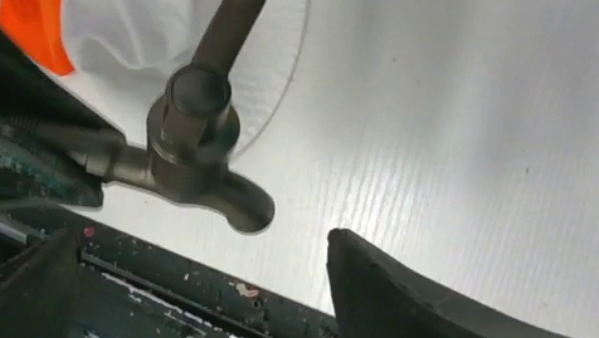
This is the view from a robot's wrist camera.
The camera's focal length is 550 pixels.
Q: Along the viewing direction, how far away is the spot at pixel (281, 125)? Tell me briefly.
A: The camera sees the spot at pixel (281, 125) at a depth of 385 mm.
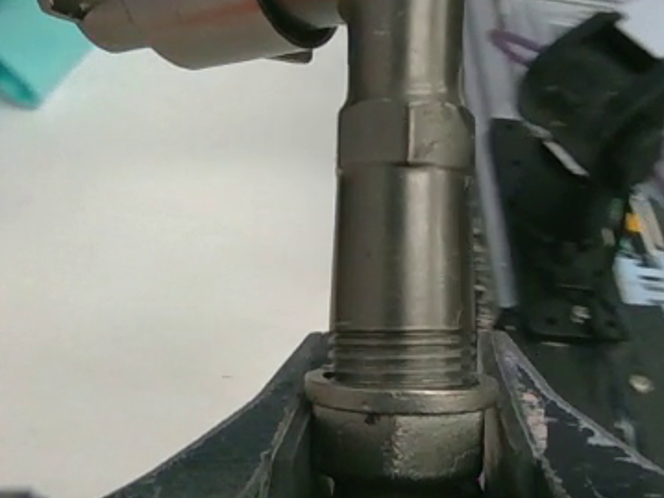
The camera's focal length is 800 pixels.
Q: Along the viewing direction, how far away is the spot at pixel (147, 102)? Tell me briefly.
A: The camera sees the spot at pixel (147, 102) at a depth of 576 mm.
